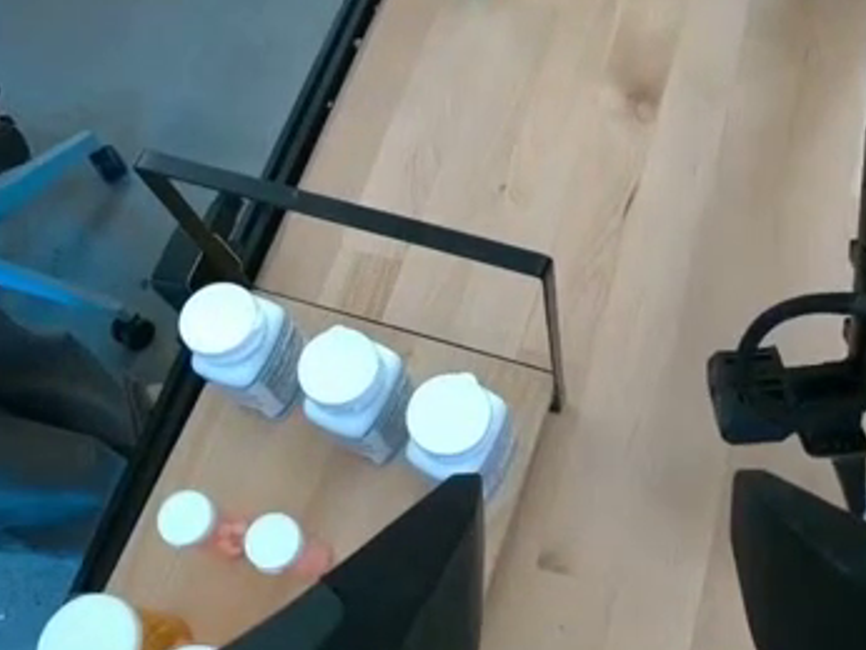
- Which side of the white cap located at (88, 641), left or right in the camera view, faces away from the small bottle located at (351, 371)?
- Left
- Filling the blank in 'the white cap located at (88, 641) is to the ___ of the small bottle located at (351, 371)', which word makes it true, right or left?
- Left
